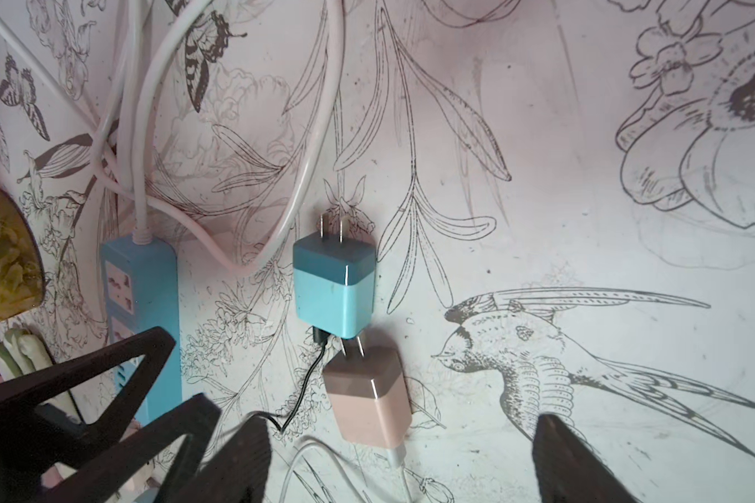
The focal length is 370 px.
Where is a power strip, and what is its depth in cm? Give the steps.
Pixel: (143, 304)
Endpoints: (108, 331), (179, 324)
Size in pixels = √((179 − 108)² + (331 − 324)²) = 71 px
Real size ≈ 5.8 cm
Distance from the camera = focal length × real size / size in pixels = 370 × 5.8 / 71 = 30.2 cm
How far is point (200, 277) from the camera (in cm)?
29.4
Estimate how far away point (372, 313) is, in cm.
22.2
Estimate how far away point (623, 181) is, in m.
0.147
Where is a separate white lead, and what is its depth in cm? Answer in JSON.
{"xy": [406, 487], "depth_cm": 24.3}
